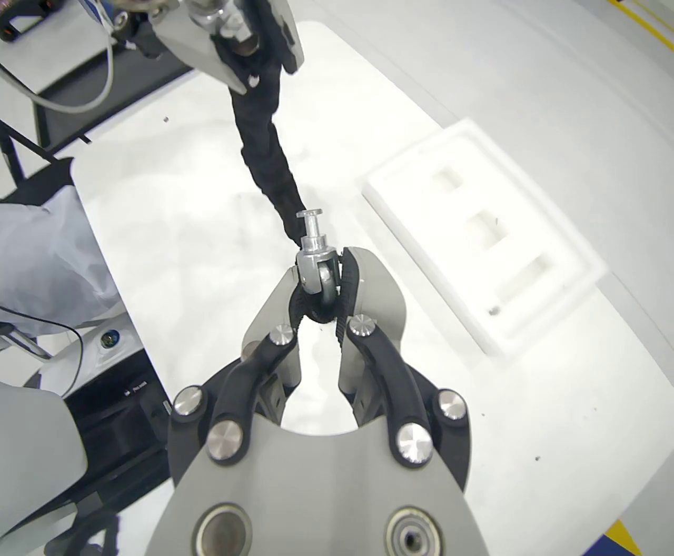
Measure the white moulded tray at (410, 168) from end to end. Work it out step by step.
Actual size: about 32.1 cm
Edge pixels: (415, 146), (553, 319)
Size in the image = sqrt((553 - 415)^2 + (319 - 146)^2) = 221 px
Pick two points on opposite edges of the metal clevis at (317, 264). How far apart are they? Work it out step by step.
Actual size: about 4.4 cm
Edge pixels: (311, 210), (322, 303)
Size in the image = sqrt((322 - 311)^2 + (303 - 210)^2) = 94 px
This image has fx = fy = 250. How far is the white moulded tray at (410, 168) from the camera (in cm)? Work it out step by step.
Depth = focal length * actual size / size in the image = 250 * 32.1 / 221 = 36.3 cm
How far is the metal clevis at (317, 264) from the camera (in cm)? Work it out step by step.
Depth = focal length * actual size / size in the image = 250 * 4.4 / 94 = 11.7 cm
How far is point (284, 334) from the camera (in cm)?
8.9
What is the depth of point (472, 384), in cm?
33.4
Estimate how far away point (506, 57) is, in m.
1.28
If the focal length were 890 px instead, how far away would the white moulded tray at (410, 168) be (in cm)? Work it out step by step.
Depth = focal length * actual size / size in the image = 890 * 32.1 / 221 = 129.3 cm
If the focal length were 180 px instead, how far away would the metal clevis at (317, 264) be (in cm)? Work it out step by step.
Depth = focal length * actual size / size in the image = 180 * 4.4 / 94 = 8.4 cm
